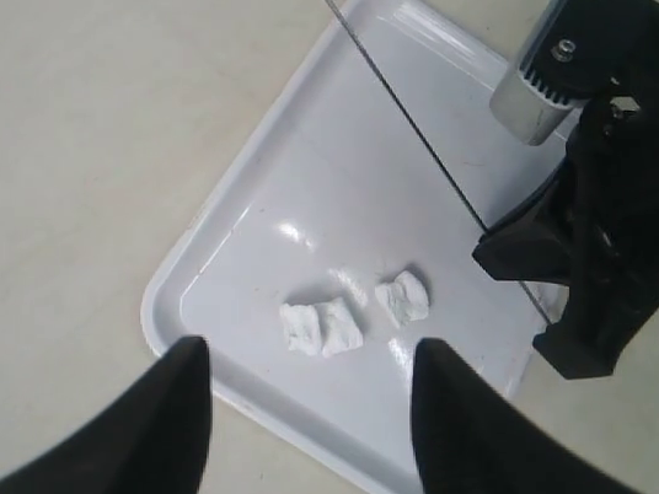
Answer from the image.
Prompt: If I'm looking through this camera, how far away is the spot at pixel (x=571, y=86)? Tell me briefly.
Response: It's 7.2 inches away.

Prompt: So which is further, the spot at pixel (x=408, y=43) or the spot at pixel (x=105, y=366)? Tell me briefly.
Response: Farther: the spot at pixel (x=408, y=43)

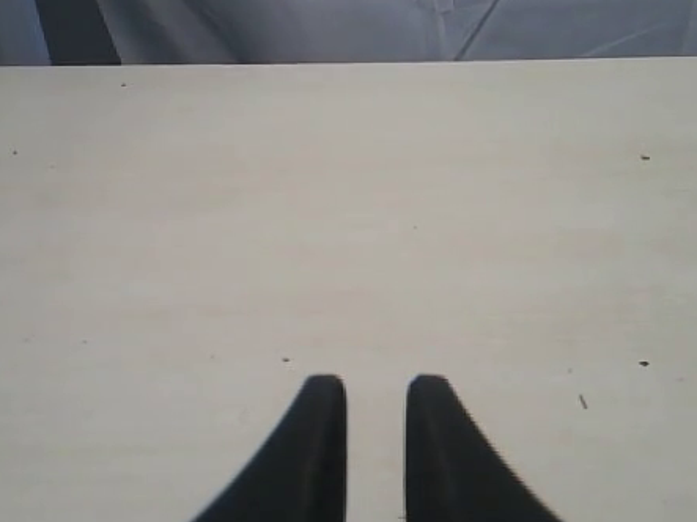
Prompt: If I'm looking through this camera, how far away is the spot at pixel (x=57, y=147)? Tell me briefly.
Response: It's 21.8 inches away.

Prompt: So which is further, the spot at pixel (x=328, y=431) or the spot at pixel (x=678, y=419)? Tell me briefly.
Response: Farther: the spot at pixel (x=678, y=419)

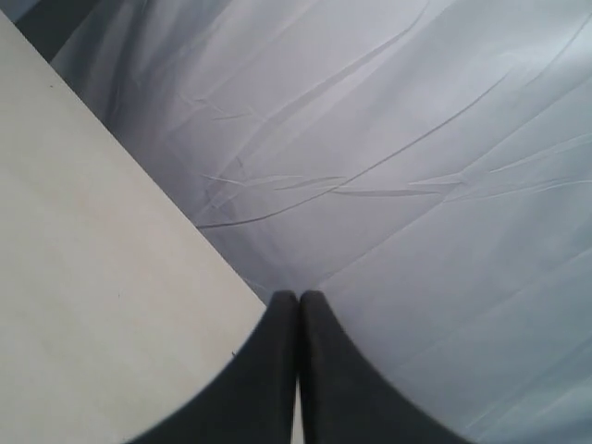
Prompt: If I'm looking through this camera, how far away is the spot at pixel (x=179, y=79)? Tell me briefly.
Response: It's 31.9 inches away.

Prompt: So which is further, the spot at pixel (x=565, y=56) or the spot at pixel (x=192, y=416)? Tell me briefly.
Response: Farther: the spot at pixel (x=565, y=56)

